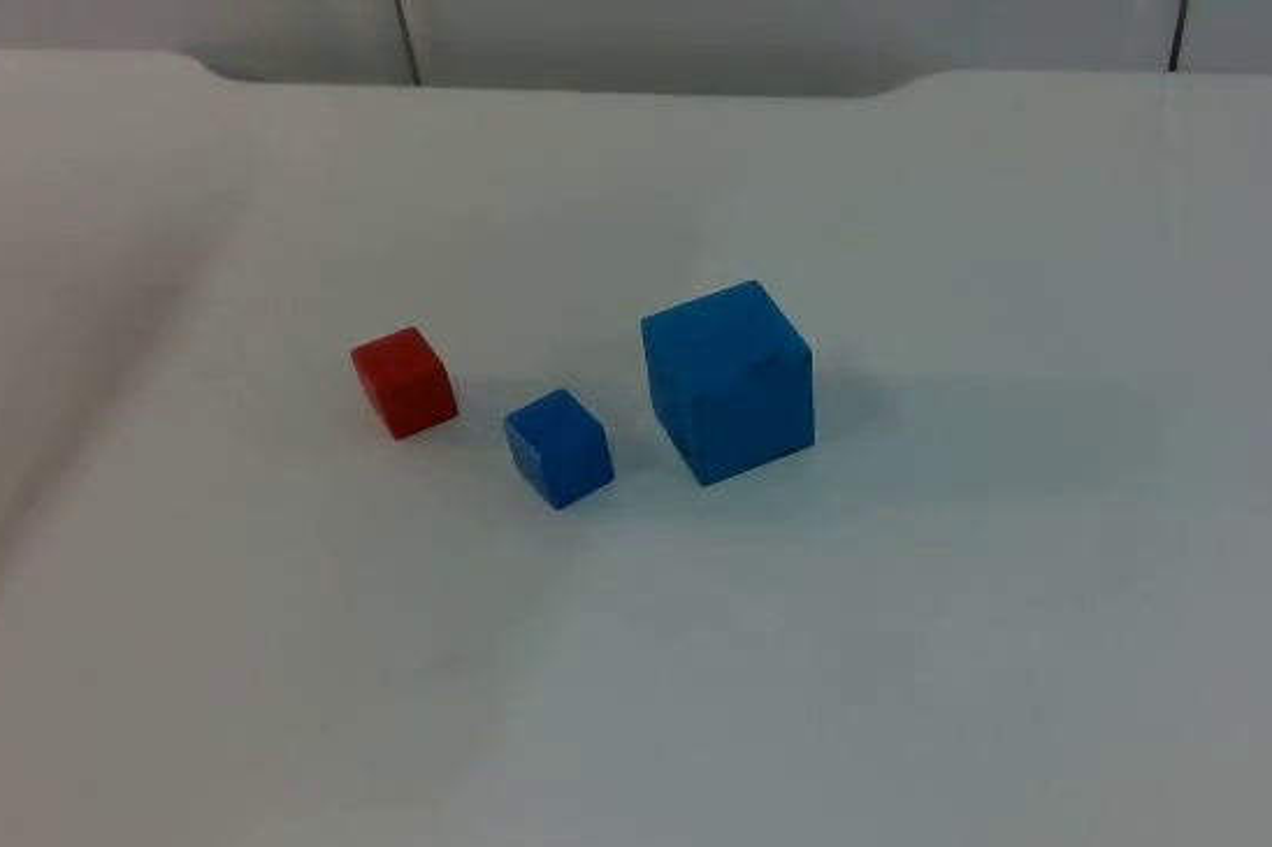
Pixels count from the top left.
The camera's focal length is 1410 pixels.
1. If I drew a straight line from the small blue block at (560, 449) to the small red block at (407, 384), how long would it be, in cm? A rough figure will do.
approx 8 cm
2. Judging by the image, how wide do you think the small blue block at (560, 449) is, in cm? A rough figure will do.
It measures about 4 cm.
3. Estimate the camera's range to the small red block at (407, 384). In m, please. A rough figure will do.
That's 0.56 m.
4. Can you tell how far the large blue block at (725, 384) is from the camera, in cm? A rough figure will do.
Depth: 51 cm.
